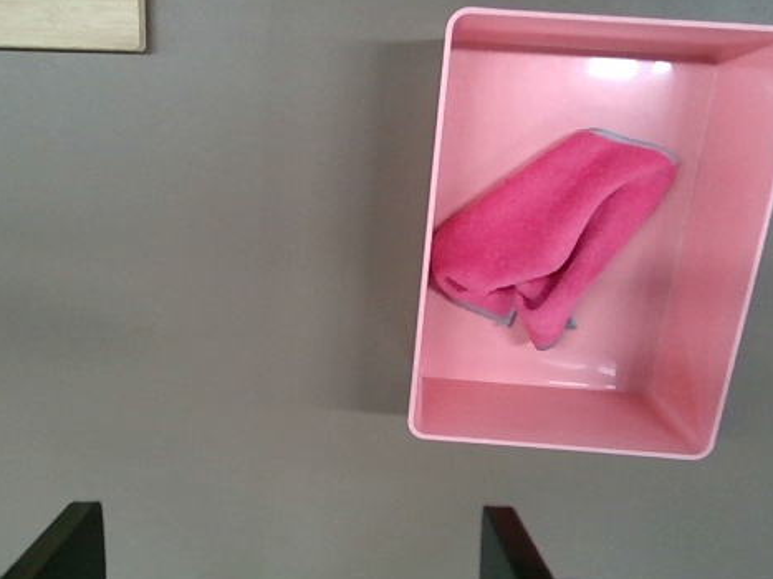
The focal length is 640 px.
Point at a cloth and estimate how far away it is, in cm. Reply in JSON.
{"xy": [552, 225], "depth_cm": 52.6}
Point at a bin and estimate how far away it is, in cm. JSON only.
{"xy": [760, 219], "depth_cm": 45.8}
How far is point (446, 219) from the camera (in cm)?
56.8
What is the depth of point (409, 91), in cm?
53.9
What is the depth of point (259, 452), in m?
0.636
